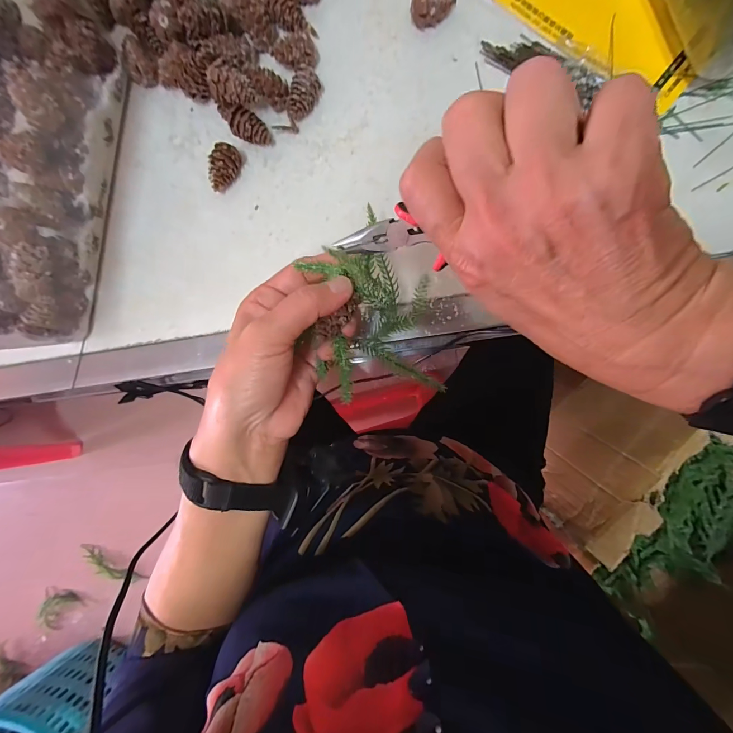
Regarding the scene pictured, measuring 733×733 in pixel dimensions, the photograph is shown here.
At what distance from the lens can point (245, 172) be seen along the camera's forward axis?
298 mm

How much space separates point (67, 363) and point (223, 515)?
222 mm

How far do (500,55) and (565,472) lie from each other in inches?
25.60

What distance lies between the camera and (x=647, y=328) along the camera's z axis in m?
0.12

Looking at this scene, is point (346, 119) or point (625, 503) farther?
point (625, 503)

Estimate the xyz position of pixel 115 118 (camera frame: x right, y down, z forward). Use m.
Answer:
(-0.211, -0.209, 0.294)

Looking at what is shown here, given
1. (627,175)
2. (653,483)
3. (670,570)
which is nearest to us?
(627,175)

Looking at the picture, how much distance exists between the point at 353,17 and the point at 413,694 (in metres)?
0.46

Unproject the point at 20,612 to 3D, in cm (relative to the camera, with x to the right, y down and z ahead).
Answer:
(-129.0, 91.6, 130.1)

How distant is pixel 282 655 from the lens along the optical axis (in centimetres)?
18.9

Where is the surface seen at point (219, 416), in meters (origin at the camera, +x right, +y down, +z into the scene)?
(-0.081, 0.028, 0.193)

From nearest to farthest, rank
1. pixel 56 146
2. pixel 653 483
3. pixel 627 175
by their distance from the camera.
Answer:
1. pixel 627 175
2. pixel 56 146
3. pixel 653 483

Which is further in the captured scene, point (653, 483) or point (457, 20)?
point (653, 483)

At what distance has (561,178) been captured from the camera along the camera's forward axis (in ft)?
0.37

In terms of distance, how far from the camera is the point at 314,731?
0.16 meters

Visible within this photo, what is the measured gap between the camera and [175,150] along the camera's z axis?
301 millimetres

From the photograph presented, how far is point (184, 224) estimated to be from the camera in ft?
0.99

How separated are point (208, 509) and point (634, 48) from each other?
45.4 centimetres

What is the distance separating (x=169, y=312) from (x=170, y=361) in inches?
1.72

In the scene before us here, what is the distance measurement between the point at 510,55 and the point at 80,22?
1.065ft

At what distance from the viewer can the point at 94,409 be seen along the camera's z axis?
108.0 cm

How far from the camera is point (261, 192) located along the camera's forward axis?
0.976ft

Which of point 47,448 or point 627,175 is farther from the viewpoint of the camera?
point 47,448
